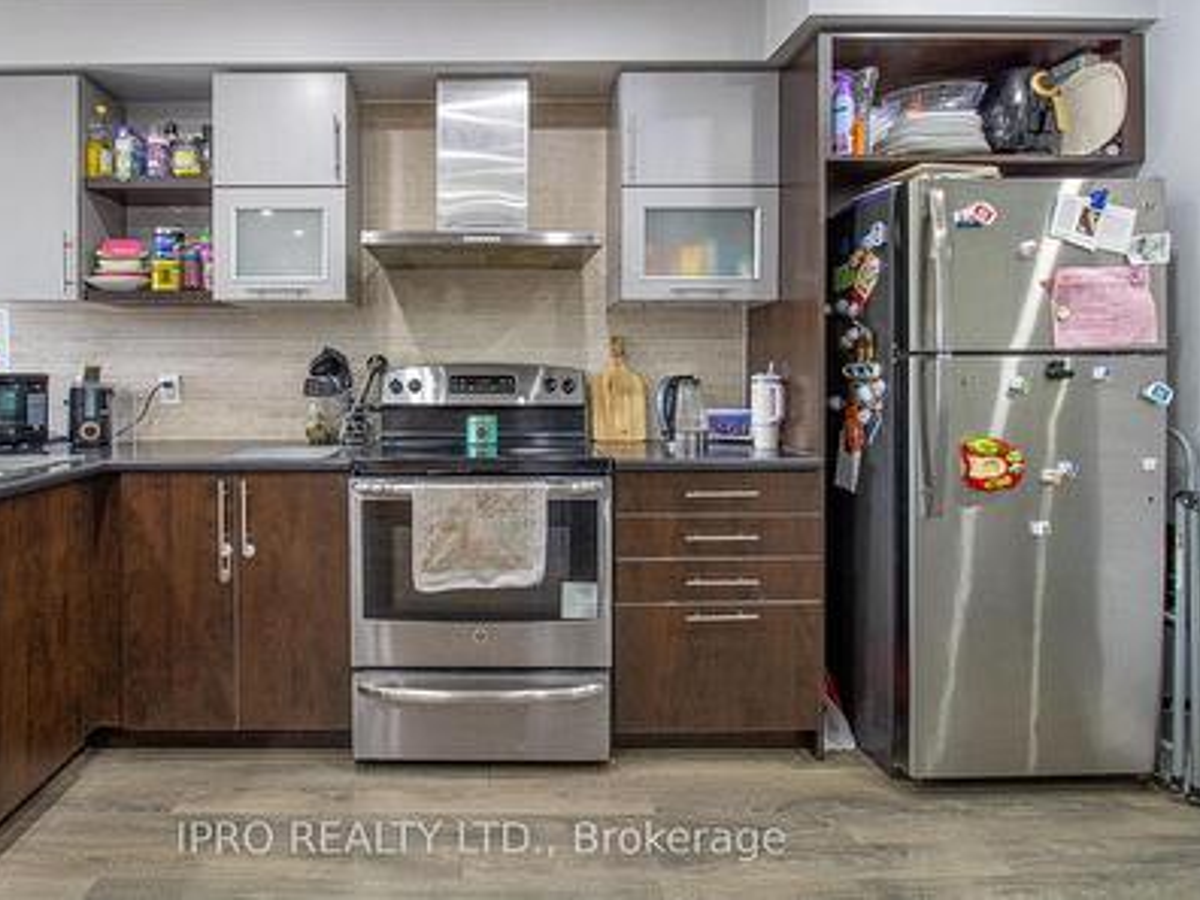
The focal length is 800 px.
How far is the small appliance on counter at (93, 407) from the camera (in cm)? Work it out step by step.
Opposite edges: (90, 365), (90, 449)
Real span ~ 29.2 cm
Span in pixels = 449 - 365 = 84 px
Depth = focal length * real span / span in pixels = 800 * 29.2 / 84 = 278.1 cm
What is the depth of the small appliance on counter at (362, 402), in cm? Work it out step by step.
Opposite edges: (371, 355), (358, 450)
Real span ~ 34.3 cm
Span in pixels = sqrt((371 - 358)**2 + (450 - 355)**2) = 96 px
Depth = focal length * real span / span in pixels = 800 * 34.3 / 96 = 285.8 cm
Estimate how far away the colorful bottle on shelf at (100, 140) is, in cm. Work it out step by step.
Opposite edges: (99, 102), (98, 179)
Real span ~ 26.5 cm
Span in pixels = sqrt((99 - 98)**2 + (179 - 102)**2) = 77 px
Depth = focal length * real span / span in pixels = 800 * 26.5 / 77 = 275.3 cm
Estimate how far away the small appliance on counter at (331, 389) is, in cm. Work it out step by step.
Opposite edges: (326, 346), (326, 445)
Real span ~ 36.3 cm
Span in pixels = 445 - 346 = 99 px
Depth = focal length * real span / span in pixels = 800 * 36.3 / 99 = 293.3 cm
